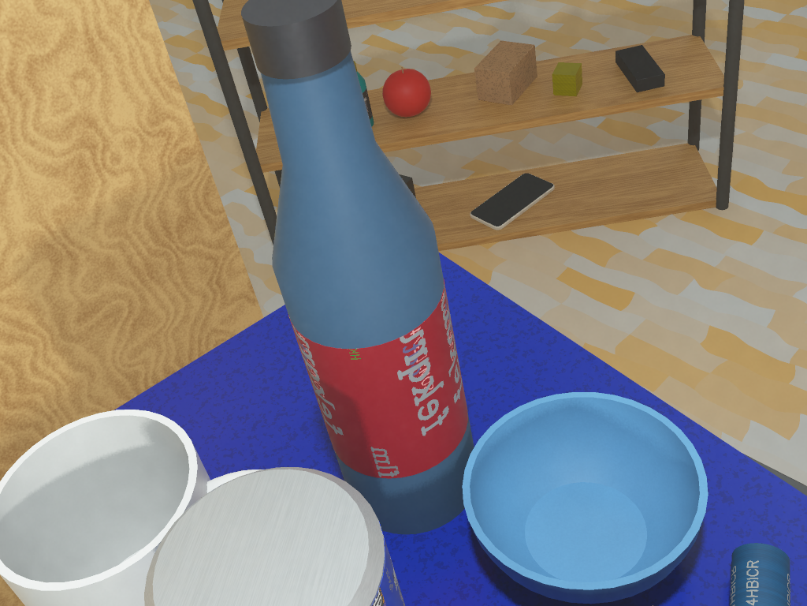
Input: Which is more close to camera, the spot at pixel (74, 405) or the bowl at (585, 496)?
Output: The bowl at (585, 496)
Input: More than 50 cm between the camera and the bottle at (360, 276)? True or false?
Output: False
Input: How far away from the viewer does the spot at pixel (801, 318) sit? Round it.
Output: 144 cm
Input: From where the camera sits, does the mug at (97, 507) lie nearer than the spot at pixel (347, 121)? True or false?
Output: False
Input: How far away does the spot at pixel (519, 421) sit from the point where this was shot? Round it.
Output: 41 cm
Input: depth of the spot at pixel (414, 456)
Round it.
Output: 38 cm
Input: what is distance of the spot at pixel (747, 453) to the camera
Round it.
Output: 128 cm
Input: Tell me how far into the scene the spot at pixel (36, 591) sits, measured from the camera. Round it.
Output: 32 cm
